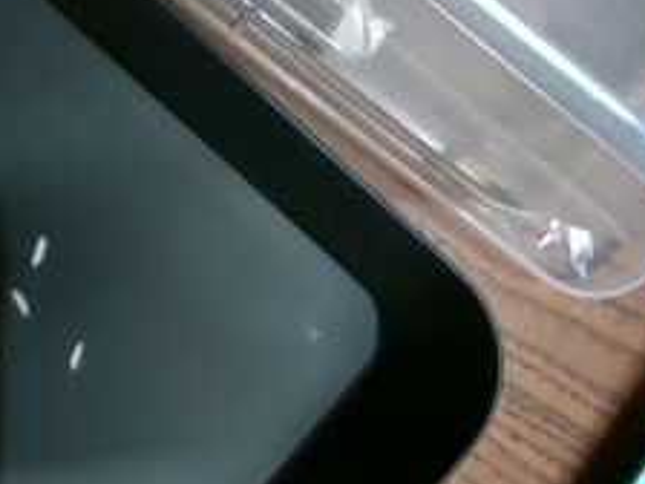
> Point to a black tray, then give the depth in centimeters.
(191, 257), 22.2 cm
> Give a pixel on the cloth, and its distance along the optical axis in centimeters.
cloth not found
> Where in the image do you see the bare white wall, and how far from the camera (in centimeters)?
not visible
